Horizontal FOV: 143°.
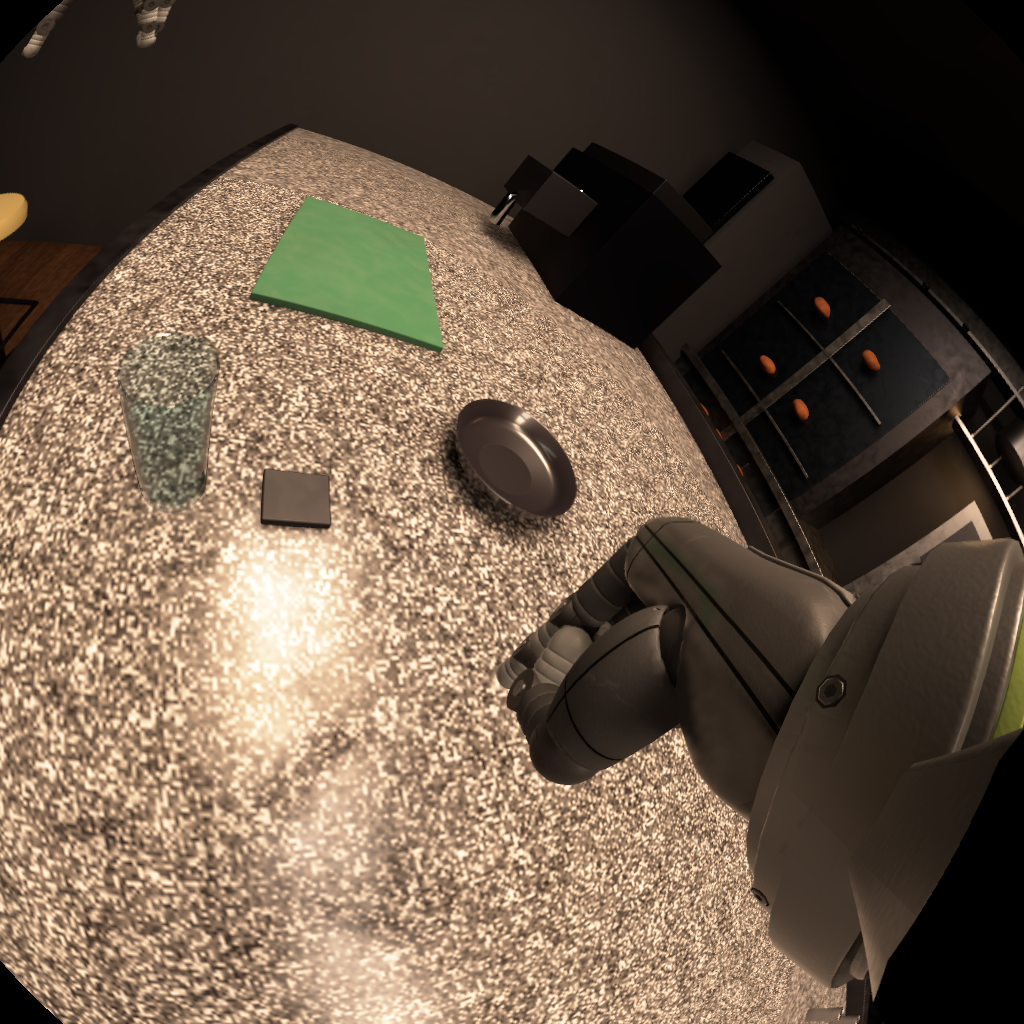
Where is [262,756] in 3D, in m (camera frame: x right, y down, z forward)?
(-0.162, 0.159, 0.199)

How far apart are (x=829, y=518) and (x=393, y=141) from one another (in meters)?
3.315

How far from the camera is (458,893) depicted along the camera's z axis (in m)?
0.210

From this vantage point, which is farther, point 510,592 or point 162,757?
point 510,592

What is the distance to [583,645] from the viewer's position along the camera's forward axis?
0.373 ft

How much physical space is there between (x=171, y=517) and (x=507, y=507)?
31.5 centimetres

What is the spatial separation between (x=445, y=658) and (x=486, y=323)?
59.7 cm

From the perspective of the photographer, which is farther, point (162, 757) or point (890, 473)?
point (890, 473)

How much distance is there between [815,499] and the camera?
67.68 inches

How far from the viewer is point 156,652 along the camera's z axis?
0.616 ft

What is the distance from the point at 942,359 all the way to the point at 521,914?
100.31 inches

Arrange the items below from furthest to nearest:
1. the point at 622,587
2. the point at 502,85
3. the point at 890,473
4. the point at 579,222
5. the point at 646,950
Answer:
the point at 890,473 → the point at 502,85 → the point at 579,222 → the point at 646,950 → the point at 622,587

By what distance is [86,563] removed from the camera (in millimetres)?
175

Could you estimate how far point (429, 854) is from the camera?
0.722ft

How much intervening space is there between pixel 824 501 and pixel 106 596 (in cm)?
240.3

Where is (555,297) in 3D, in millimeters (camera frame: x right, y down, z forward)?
(120, -590, 1020)

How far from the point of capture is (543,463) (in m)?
0.532

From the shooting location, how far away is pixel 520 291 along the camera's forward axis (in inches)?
35.83

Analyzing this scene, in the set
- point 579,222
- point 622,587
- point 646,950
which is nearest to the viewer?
point 622,587

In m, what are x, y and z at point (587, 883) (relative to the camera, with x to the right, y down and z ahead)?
(0.069, 0.339, 0.262)

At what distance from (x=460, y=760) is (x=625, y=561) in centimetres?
25.9

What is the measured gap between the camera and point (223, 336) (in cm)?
34.1

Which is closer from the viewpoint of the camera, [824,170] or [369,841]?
[369,841]
